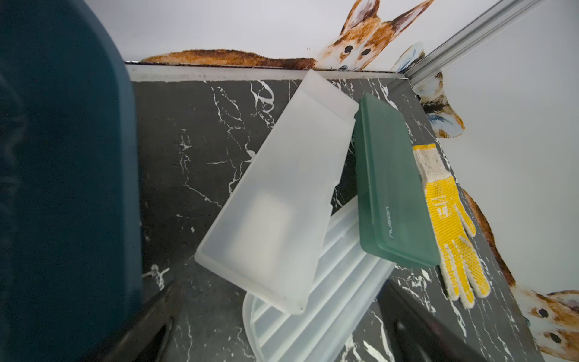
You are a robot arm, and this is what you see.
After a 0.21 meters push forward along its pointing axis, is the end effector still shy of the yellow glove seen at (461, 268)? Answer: No
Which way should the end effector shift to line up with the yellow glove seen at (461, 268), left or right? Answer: right
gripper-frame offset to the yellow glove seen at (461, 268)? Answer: 0.264 meters right, 0.160 meters down and 0.146 meters forward
